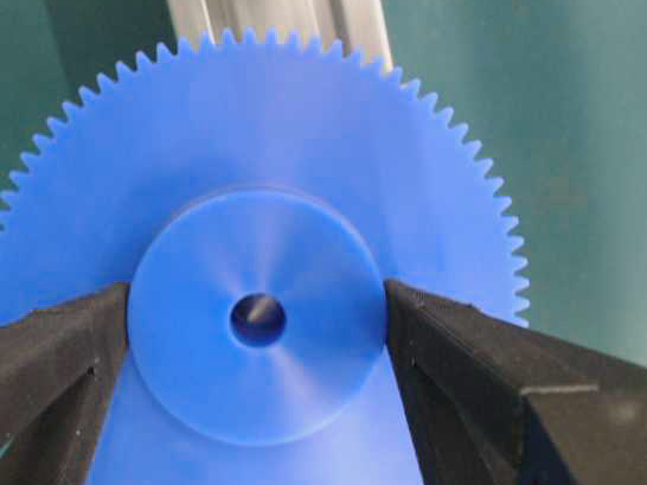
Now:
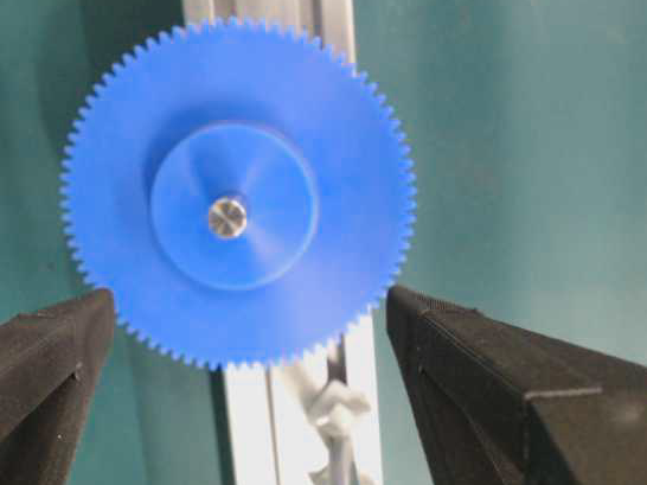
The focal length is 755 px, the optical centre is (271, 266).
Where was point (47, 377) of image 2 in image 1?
on the gripper
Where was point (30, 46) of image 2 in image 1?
out of view
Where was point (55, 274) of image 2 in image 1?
hidden
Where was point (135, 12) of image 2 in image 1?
[117, 18]
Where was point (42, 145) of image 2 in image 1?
hidden
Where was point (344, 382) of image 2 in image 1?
hidden
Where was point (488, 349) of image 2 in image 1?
on the gripper
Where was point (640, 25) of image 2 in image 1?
out of view
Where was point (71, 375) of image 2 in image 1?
on the gripper
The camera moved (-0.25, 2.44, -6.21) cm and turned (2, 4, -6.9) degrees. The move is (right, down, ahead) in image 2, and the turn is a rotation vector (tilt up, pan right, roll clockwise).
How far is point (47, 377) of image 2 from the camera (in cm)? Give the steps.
Same point in image 1: it moves with the camera, so can't triangulate
Estimated depth ≈ 13.2 cm
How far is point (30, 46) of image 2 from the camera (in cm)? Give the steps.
Same point in image 1: out of view, so can't triangulate
Estimated depth ≈ 31.4 cm
